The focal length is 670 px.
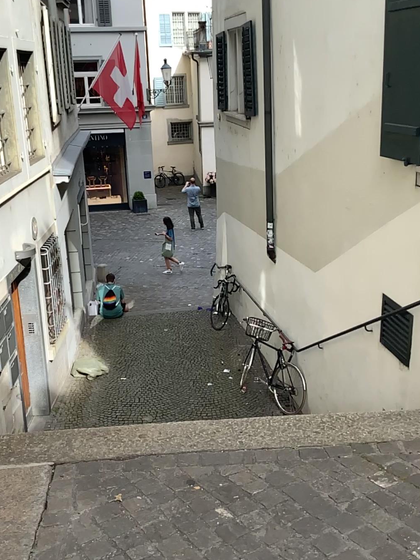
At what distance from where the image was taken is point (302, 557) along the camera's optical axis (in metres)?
2.19

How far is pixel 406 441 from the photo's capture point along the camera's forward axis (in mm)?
2885

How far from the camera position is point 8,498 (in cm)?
258

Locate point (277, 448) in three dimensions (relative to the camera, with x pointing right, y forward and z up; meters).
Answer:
(0.29, 2.88, -0.72)

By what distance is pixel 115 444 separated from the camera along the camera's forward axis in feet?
9.76

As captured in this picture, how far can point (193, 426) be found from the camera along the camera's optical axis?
310 cm

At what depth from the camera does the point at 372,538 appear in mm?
2253

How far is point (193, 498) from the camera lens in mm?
2554

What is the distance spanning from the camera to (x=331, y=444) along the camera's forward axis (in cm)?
287

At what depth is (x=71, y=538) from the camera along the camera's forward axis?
234 cm
